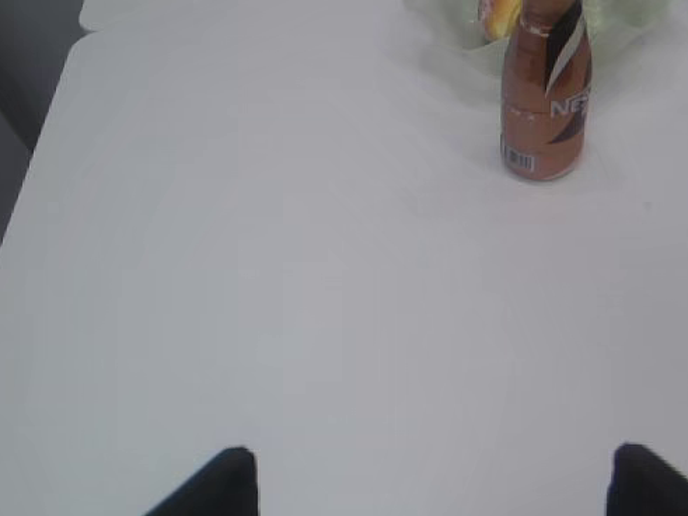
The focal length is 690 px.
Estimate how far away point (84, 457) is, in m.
0.39
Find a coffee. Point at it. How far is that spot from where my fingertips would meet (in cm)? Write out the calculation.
Where the fingertips would meet: at (431, 495), depth ≈ 12.0 cm
Coffee: at (544, 111), depth ≈ 43.2 cm
Ahead = object depth − fingertip depth = 43.2 − 12.0 = 31.2 cm
Right of the fingertips ≈ 7.6 cm
Down from the fingertips ≈ -15.8 cm
Distance = √(ahead² + right² + down²) = √(31.2² + 7.6² + (-15.8)²) = 35.8 cm
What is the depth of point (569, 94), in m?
0.42
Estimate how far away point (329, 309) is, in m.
0.43
